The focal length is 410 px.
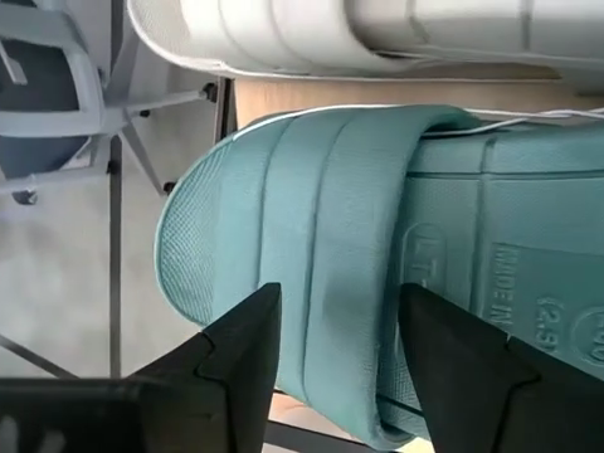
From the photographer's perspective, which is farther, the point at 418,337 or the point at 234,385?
the point at 418,337

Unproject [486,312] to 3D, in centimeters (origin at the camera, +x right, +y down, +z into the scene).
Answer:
(4.4, 2.0, 9.5)

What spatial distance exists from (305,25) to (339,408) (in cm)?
11.0

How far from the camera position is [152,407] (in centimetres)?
3.5

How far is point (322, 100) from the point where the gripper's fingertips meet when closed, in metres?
0.10

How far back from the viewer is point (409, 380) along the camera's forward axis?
0.328 feet

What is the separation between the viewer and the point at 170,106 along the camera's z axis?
1.49m

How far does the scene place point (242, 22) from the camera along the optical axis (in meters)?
0.14

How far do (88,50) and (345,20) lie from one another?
1263 mm

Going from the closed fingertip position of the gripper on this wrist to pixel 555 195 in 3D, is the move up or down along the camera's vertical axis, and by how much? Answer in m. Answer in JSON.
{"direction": "up", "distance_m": 0.027}

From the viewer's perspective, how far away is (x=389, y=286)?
0.10 metres

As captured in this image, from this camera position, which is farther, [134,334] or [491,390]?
[134,334]

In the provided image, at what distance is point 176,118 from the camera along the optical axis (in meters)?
1.49

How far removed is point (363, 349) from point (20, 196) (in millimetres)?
1396

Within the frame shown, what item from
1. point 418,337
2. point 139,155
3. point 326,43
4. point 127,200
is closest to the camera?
point 418,337

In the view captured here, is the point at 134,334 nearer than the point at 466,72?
No

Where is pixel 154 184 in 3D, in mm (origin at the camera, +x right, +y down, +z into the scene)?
(-548, -156, 1515)

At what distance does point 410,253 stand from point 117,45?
1.81 m

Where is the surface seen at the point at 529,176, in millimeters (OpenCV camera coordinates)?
(50, -11, 89)

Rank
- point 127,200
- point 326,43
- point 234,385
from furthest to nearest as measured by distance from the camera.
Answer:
1. point 127,200
2. point 326,43
3. point 234,385

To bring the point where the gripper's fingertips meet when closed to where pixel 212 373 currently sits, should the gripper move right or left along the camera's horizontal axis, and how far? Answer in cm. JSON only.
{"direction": "left", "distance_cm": 2.5}

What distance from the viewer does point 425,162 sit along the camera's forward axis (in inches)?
3.96

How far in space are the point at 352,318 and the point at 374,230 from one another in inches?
0.92

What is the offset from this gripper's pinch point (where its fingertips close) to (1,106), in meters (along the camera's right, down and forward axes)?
(-0.706, -0.298, 0.834)

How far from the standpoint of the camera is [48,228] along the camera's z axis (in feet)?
6.44

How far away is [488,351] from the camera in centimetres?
6.6

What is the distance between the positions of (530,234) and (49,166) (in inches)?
50.17
